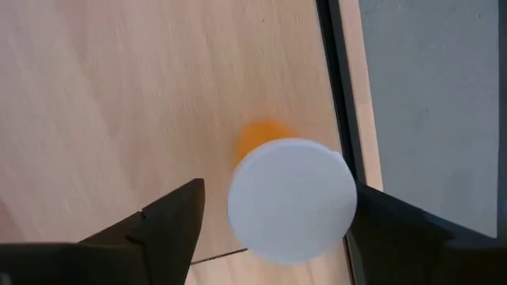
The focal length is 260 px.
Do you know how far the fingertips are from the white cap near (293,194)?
about 2.5 centimeters

